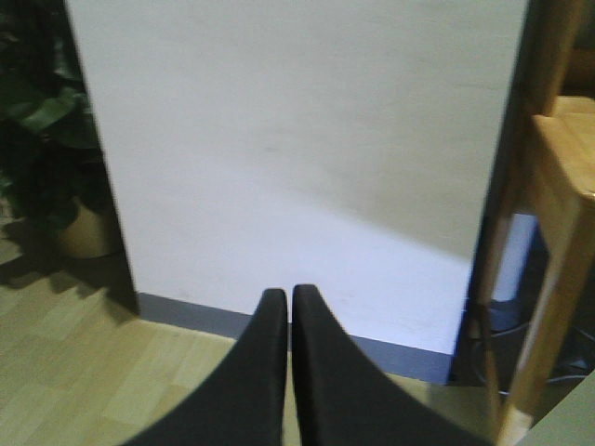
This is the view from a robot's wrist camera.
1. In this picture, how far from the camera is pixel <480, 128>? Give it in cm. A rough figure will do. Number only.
87
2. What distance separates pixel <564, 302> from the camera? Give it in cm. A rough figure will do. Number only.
70
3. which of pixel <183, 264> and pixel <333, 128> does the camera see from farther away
pixel <183, 264>
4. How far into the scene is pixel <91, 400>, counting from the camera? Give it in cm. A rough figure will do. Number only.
118
